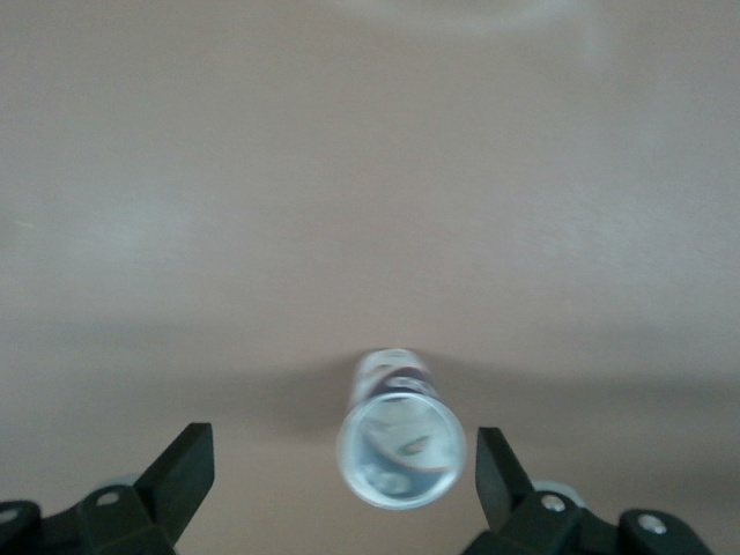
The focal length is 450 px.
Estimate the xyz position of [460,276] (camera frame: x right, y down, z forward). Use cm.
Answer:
(9.6, -0.6, 49.5)

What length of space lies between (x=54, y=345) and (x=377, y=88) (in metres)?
0.46

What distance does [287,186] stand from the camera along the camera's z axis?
494mm

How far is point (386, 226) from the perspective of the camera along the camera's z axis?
19.49 inches

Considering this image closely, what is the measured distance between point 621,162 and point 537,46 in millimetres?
158

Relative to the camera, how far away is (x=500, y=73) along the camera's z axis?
0.49 metres

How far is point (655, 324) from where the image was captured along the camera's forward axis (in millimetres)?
494

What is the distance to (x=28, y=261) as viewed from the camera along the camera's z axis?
0.50m

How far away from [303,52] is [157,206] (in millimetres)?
234

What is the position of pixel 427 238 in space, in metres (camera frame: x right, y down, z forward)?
(0.059, -0.048, 0.495)

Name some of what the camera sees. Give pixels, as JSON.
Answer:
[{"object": "can", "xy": [401, 449]}]

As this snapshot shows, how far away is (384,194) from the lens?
0.49m

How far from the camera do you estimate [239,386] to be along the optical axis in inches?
19.62

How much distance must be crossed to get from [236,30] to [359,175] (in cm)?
21.0

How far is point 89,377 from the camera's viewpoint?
49.9 cm
